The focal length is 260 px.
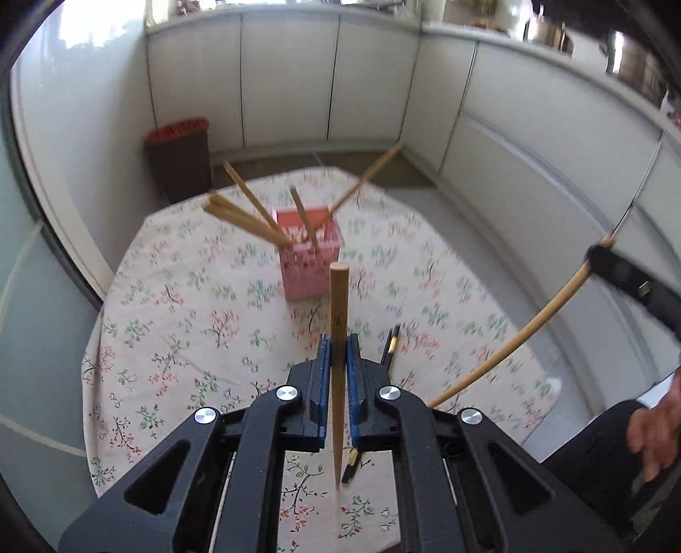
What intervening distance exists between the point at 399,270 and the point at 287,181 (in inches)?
11.91

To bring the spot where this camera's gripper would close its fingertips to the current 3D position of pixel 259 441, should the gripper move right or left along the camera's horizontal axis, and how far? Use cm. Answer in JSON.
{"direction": "left", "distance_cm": 2.2}

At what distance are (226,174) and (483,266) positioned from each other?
1.130 m

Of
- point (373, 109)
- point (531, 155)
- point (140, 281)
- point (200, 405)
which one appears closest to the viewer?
point (200, 405)

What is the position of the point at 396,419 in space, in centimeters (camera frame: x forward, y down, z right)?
(7.0, 4.3, 1.7)

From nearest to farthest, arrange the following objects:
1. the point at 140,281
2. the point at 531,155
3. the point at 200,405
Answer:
the point at 200,405 < the point at 140,281 < the point at 531,155

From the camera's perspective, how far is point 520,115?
56.3 centimetres

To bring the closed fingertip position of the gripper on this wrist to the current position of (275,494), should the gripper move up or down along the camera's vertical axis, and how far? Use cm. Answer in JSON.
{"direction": "down", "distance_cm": 1.9}

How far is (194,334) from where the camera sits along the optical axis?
0.301m

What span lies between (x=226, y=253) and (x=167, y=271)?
4.24 inches

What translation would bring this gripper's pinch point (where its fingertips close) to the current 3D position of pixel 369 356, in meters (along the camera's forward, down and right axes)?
(0.183, 0.062, 0.036)

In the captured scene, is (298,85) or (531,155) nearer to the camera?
(531,155)

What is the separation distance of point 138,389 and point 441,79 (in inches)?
52.90

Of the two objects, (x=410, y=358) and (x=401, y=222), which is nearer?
(x=410, y=358)

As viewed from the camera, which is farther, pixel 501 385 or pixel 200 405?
pixel 501 385

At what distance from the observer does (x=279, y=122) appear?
1025 mm

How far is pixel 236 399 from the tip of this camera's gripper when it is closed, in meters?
0.202

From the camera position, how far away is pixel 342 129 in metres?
1.154

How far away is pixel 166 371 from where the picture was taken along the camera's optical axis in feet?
0.862

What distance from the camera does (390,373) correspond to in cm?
30.0

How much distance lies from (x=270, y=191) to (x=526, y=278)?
2.782 feet

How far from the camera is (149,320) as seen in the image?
0.991 feet

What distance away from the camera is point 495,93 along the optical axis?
2.018 ft

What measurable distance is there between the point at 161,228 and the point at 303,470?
47.3 cm

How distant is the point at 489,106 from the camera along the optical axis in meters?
0.665

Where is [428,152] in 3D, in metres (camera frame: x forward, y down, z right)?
(1.080, -0.592, 0.413)

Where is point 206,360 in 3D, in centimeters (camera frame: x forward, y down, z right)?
(28.2, 10.2, -16.5)
